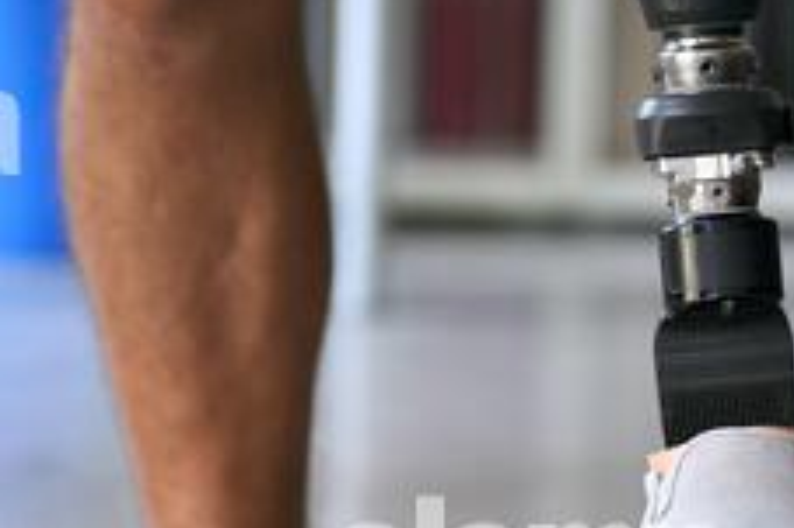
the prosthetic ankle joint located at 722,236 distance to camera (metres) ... 2.0
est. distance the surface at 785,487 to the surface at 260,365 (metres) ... 0.6
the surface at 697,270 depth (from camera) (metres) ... 2.0
